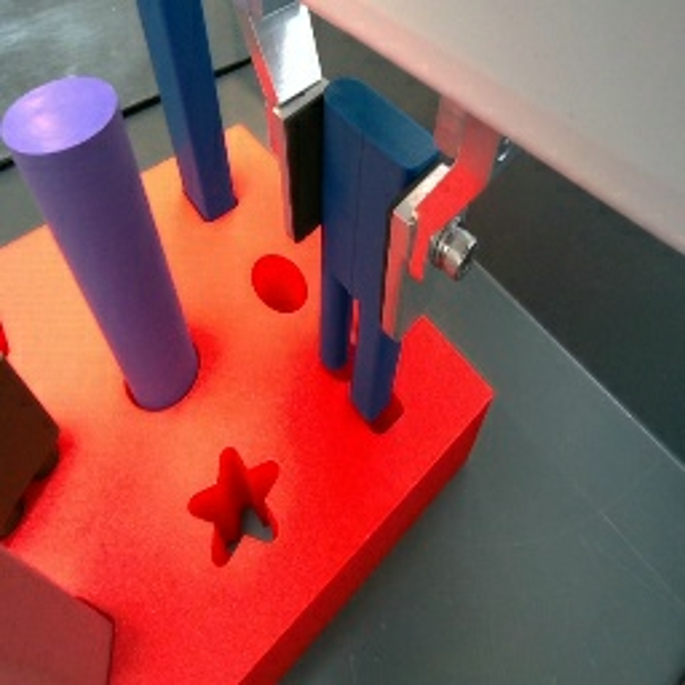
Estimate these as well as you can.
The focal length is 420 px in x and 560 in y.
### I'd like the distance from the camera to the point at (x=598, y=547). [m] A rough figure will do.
0.21 meters.

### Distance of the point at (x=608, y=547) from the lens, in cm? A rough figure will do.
21 centimeters.

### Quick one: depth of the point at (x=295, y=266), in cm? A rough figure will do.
24 centimeters.

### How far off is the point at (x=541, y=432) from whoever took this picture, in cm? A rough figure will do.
24 centimeters.

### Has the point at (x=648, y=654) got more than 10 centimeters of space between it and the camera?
Yes.

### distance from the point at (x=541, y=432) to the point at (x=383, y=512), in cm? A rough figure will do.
12 centimeters.

